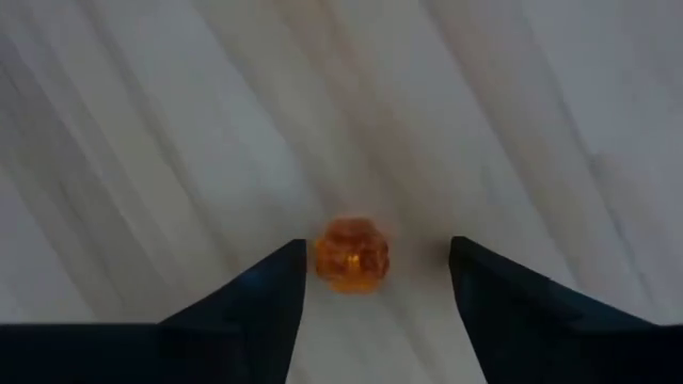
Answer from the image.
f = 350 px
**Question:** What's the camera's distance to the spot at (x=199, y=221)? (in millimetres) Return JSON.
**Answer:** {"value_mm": 114}

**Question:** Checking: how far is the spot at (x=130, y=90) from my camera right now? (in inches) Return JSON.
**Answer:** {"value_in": 4.4}

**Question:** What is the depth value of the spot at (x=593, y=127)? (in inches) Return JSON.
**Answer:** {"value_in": 4.3}

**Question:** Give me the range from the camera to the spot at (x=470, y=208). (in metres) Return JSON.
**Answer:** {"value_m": 0.112}

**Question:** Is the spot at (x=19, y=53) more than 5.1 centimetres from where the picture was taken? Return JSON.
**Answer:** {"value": true}

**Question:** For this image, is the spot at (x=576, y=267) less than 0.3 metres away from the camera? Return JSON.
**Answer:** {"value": true}

